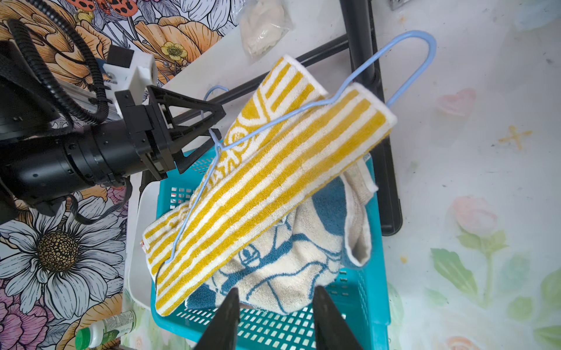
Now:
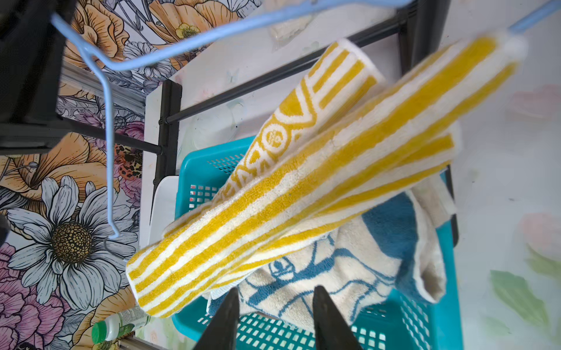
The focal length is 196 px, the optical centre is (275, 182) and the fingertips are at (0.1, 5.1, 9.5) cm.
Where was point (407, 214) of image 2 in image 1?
[342, 196]
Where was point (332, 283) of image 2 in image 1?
[291, 265]
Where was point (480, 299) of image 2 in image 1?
[423, 274]
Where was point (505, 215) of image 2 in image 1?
[439, 200]
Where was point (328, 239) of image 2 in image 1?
[285, 224]
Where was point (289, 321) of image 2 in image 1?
[255, 303]
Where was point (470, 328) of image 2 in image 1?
[414, 301]
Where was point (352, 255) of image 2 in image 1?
[308, 238]
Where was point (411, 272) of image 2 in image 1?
[343, 243]
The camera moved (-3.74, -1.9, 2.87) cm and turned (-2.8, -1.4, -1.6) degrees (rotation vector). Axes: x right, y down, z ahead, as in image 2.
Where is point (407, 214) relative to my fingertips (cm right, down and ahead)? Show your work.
Match in image 1: (342, 196)
Lens distortion: small
Corrected for the turn = (342, 196) rotated by (2.8, 1.4, 1.6) degrees = (347, 188)
Disparity in x = 347 − 407 = -60 px
Pixels from centre = 347 − 275 = 72 px
Depth = (focal length × move right − pixels from centre × move ahead) / disparity = (196 × (-3.74) − 72 × 2.87) / (-60) = (-733.04 − 206.64) / (-60) = -939.68 / (-60) = 15.7 cm
Right of the camera ≈ 10.5 cm
Down from the camera ≈ 2.4 cm
From the fingertips = (right, down, depth) − fingertips = (10.5, 2.4, 15.7) − (0.1, 5.1, 9.5) = (10.4, -2.7, 6.2) cm
Between the fingers? no
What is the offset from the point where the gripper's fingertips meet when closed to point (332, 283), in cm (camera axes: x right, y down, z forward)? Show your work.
Match in image 1: (291, 265)
Lens distortion: small
Corrected for the turn = (291, 265) rotated by (2.8, 1.4, 1.6) degrees = (293, 255)
Disparity in x = 293 − 332 = -39 px
Pixels from centre = 293 − 275 = 18 px
Depth = (focal length × move right − pixels from centre × move ahead) / disparity = (196 × (-3.74) − 18 × 2.87) / (-39) = (-733.04 − 51.66) / (-39) = -784.7 / (-39) = 20.1 cm
Right of the camera ≈ 5.9 cm
Down from the camera ≈ 9.6 cm
From the fingertips = (right, down, depth) − fingertips = (5.9, 9.6, 20.1) − (0.1, 5.1, 9.5) = (5.8, 4.5, 10.6) cm
Between the fingers? no
